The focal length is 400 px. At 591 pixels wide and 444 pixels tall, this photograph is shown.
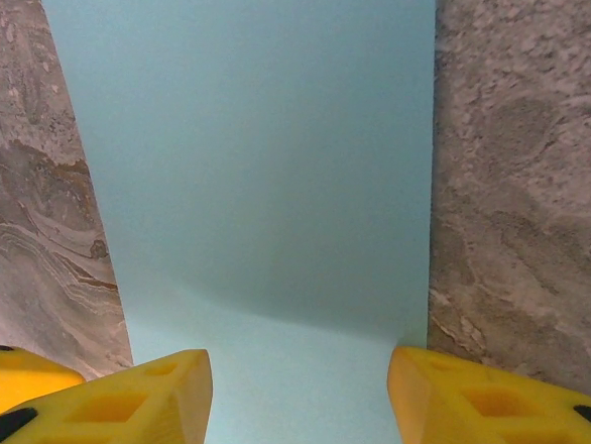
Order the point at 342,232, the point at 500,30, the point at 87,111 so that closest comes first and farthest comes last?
the point at 500,30 → the point at 342,232 → the point at 87,111

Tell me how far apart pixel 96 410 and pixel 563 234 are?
89 millimetres

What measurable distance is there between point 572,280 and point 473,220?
0.020 meters

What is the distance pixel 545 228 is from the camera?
70 millimetres

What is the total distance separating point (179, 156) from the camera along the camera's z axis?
0.106 m

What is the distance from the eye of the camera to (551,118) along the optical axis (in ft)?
0.211

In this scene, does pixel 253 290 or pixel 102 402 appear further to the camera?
pixel 253 290

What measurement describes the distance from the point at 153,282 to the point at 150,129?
4.9cm

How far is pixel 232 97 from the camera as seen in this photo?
0.302 feet

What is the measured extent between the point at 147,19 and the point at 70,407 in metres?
0.087

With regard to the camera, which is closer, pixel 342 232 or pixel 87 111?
pixel 342 232

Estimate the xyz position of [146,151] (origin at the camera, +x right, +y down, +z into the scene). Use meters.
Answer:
(-0.042, -0.020, 0.111)

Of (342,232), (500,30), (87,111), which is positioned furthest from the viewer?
(87,111)

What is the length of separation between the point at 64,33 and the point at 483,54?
0.370 ft

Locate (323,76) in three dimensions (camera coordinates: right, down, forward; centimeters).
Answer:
(0.6, -3.0, 8.0)

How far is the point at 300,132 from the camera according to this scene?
3.41 inches

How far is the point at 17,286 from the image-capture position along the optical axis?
173mm

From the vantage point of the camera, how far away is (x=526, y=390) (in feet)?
0.224

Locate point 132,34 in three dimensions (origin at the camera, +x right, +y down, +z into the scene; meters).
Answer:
(-0.042, -0.048, 0.101)

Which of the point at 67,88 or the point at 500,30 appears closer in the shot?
the point at 500,30

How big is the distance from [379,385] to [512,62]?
0.250 feet

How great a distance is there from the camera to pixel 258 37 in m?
0.085

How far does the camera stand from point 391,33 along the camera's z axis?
0.072 metres
